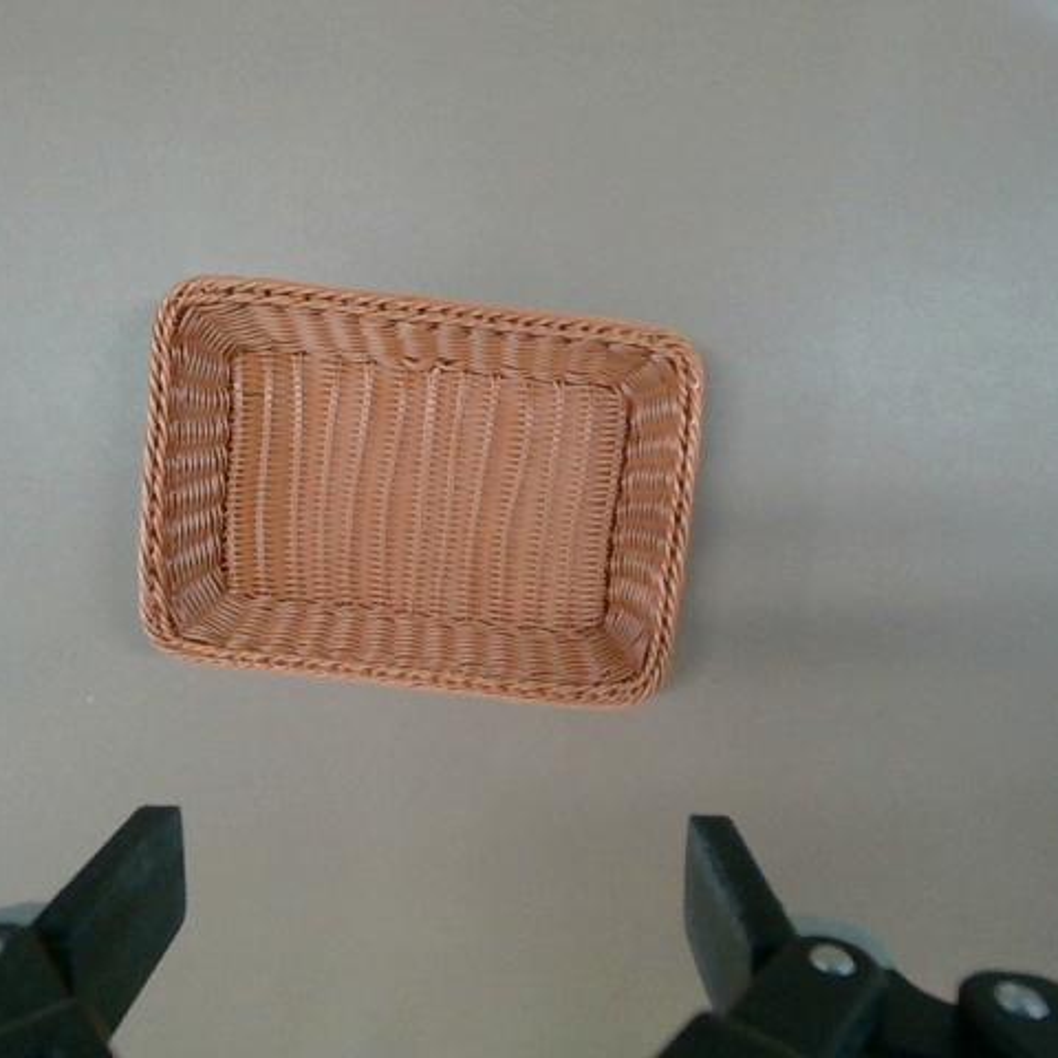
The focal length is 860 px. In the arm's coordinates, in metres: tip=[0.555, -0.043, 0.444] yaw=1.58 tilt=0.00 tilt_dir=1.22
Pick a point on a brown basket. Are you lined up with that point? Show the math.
Brown basket: pixel (406, 490)
Going straight down, the gripper lands at: (474, 571)
Error right in the picture: about -0.045 m
Error up in the picture: about 0.058 m
Picture right, in the arm's axes = (cos(yaw), sin(yaw)) = (cos(1.58), sin(1.58)) = (-0.009, 1.000)
Picture up, in the arm's axes = (-sin(yaw), cos(yaw)) = (-1.000, -0.009)
Move = error right * picture right + error up * picture up = -0.045 * (-0.009, 1.000) + 0.058 * (-1.000, -0.009) = (-0.058, -0.046) m
Target = tip + move = (0.555, -0.043) + (-0.058, -0.046) = (0.497, -0.089) m
Distance to move = sqrt((-0.058)^2 + (-0.046)^2) = 0.074 m
Lined up (within 0.02 m)? 0.074 >= 0.02, so no
